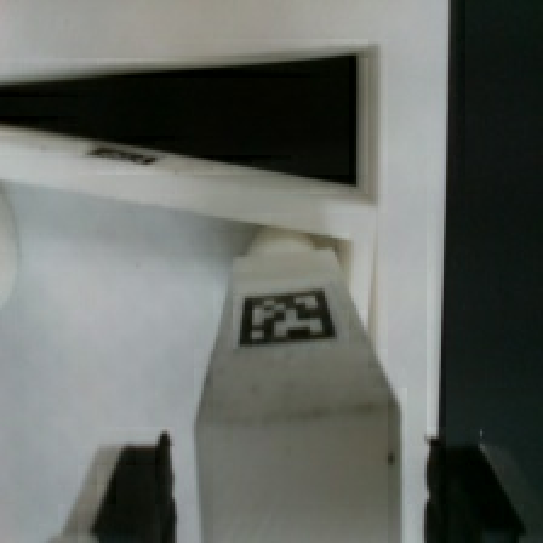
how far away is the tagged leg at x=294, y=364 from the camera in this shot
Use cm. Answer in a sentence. The tagged leg at x=294, y=364 lies at roughly 7.0cm from the camera.
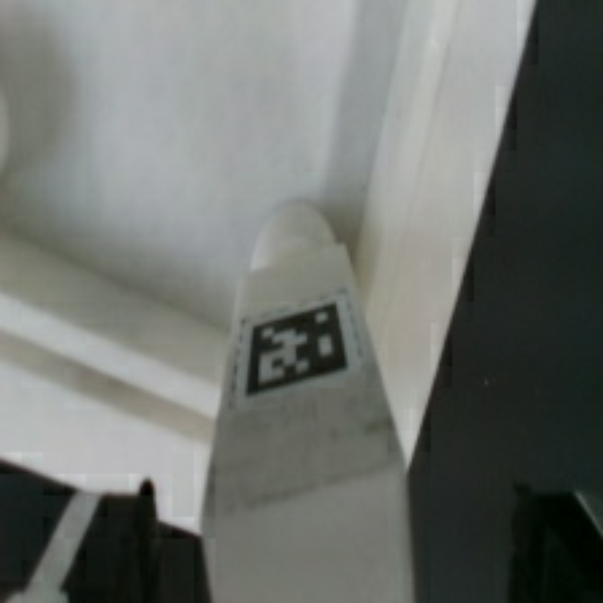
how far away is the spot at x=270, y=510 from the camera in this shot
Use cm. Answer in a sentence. The spot at x=270, y=510 lies at roughly 6.1cm from the camera.
